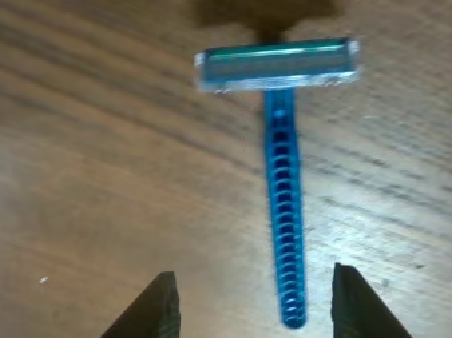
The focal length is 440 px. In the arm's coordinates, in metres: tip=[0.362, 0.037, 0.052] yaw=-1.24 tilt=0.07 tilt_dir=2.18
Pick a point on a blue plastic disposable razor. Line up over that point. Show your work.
Blue plastic disposable razor: at (282, 191)
Spot straight below the gripper: (250, 162)
Error right in the picture ≈ 0.012 m
Error up in the picture ≈ -0.006 m
Picture right, in the arm's axes = (cos(yaw), sin(yaw)) = (cos(-1.24), sin(-1.24)) = (0.325, -0.946)
Picture up, in the arm's axes = (-sin(yaw), cos(yaw)) = (0.946, 0.325)
Move = error right · picture right + error up · picture up = 0.012 · (0.325, -0.946) + (-0.006) · (0.946, 0.325) = (-0.002, -0.013) m
Target = tip + move = (0.362, 0.037) + (-0.002, -0.013) = (0.360, 0.024) m
Length of the move = √((-0.002)² + (-0.013)²) = 0.013 m
Lined up already (within 0.02 m)? 0.013 < 0.02, so yes
